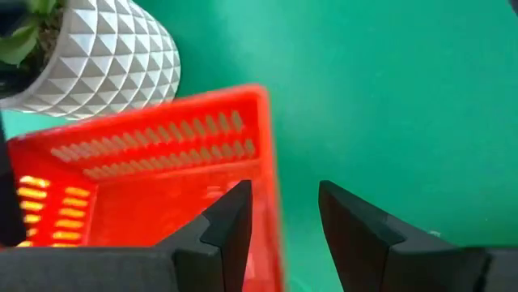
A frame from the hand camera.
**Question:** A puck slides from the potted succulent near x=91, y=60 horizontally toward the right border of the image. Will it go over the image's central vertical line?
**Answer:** yes

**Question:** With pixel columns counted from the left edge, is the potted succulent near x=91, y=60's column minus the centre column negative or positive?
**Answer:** negative

